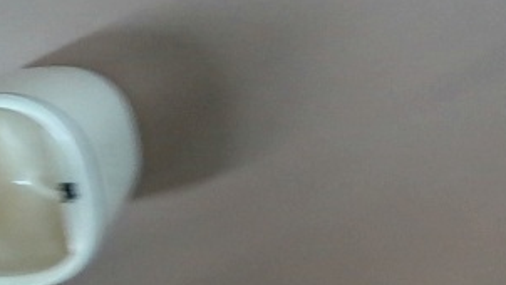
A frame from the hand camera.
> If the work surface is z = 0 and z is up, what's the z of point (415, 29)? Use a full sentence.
Point (415, 29) is 0 mm above the work surface.
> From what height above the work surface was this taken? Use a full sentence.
The camera is 508 mm above the work surface.
